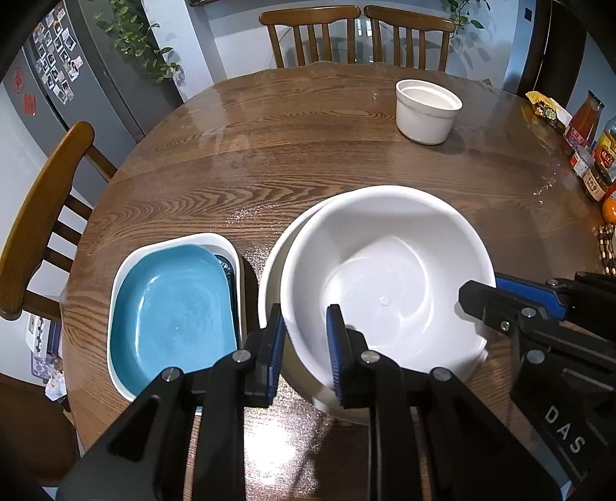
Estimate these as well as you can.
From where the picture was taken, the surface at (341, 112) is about 29.4 cm away.
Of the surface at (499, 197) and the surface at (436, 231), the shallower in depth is the surface at (436, 231).
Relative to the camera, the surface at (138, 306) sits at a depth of 17.4 cm.
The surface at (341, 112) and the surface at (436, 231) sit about 25.2 cm from each other.
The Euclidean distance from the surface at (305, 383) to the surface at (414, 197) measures 11.7 cm.
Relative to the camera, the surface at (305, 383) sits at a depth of 10.6 cm.
